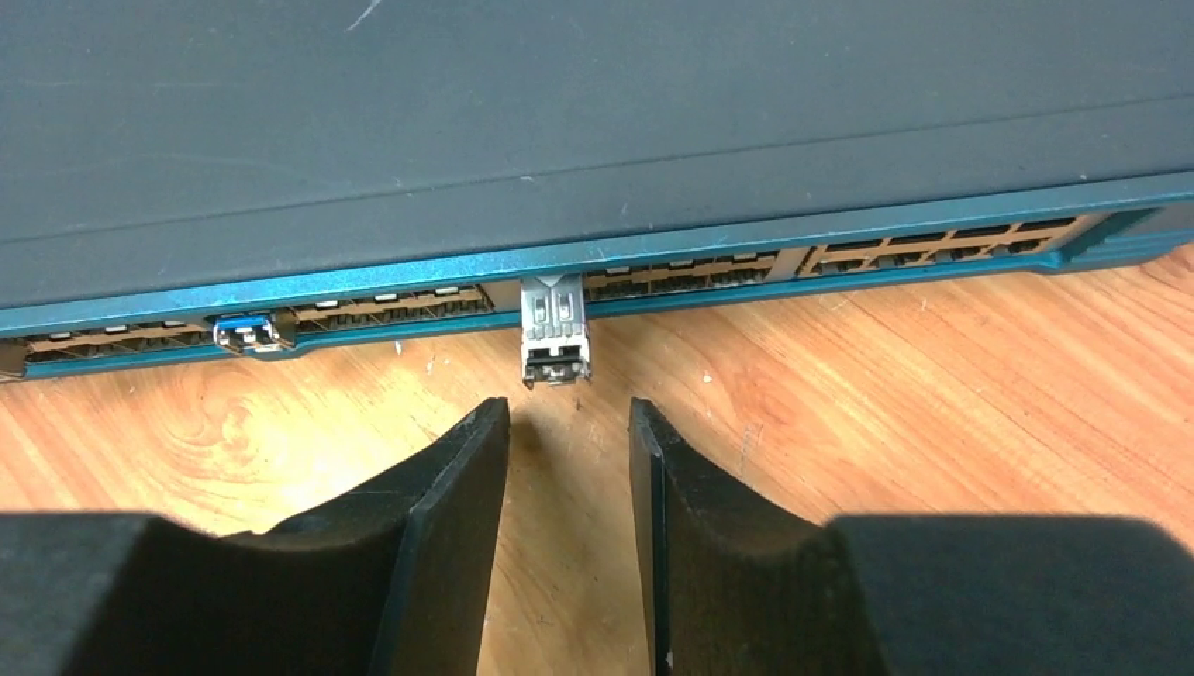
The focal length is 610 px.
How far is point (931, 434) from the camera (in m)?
0.146
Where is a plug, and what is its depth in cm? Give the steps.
Pixel: (554, 335)
Endpoints: (550, 276), (557, 382)
Size in pixels = √((557 − 550)² + (382 − 276)²) = 106 px
Actual size ≈ 2.2 cm
Depth = focal length × actual size / size in pixels = 610 × 2.2 / 106 = 12.7 cm
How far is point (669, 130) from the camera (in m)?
0.128
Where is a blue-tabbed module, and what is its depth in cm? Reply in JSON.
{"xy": [248, 333], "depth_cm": 13.2}
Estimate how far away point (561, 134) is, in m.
0.129
